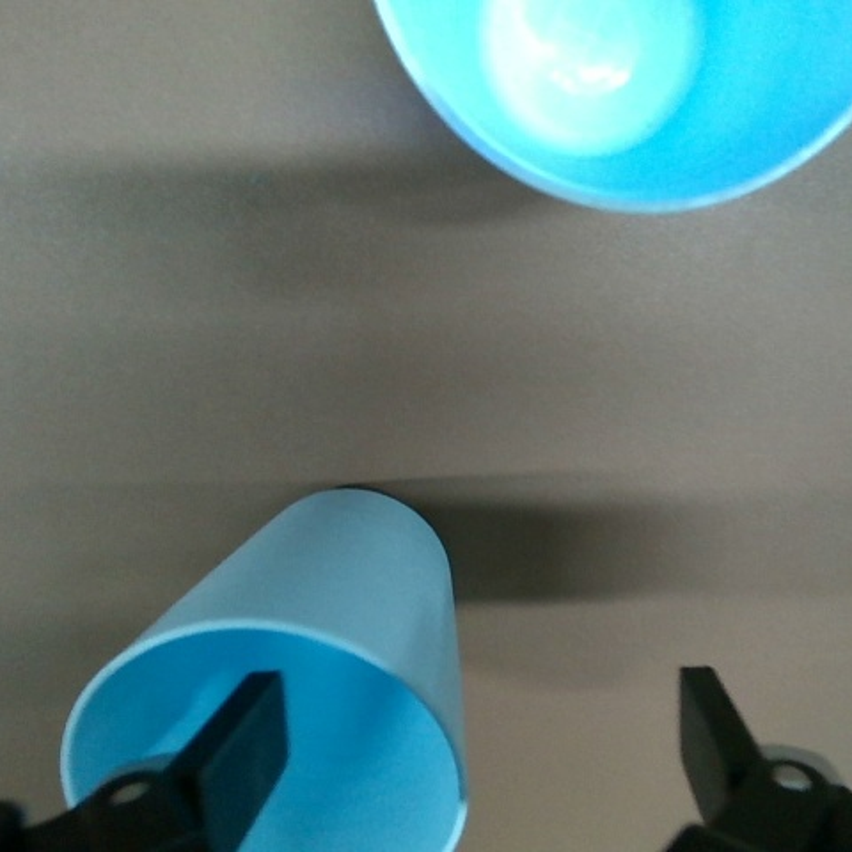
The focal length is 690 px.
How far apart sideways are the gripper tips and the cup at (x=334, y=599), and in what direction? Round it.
left: 1 inch
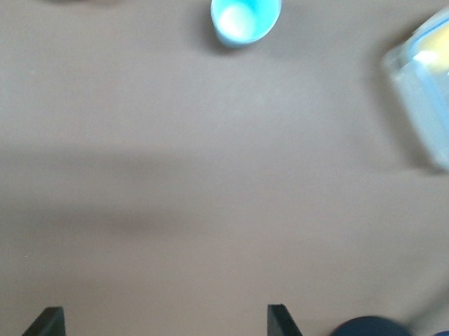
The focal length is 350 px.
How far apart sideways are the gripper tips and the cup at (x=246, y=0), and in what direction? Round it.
right: 3 inches
